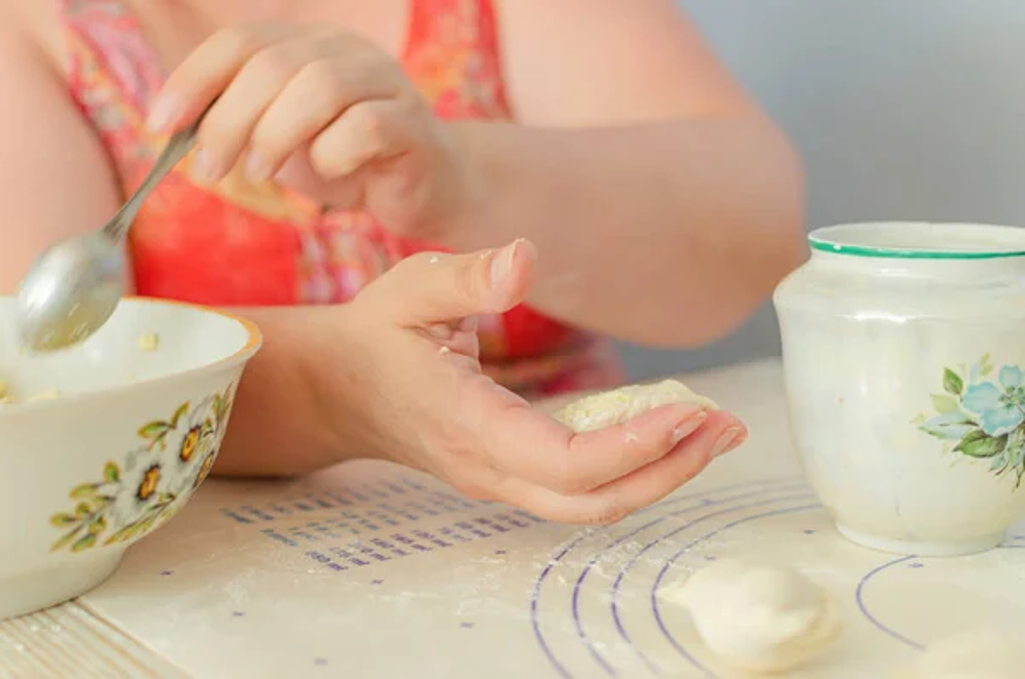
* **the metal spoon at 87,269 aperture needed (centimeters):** 3.2
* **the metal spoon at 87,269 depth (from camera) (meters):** 0.664
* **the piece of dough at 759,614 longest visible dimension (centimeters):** 5.4
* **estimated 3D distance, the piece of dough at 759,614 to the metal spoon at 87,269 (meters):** 0.290
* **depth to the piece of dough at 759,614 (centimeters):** 54.0
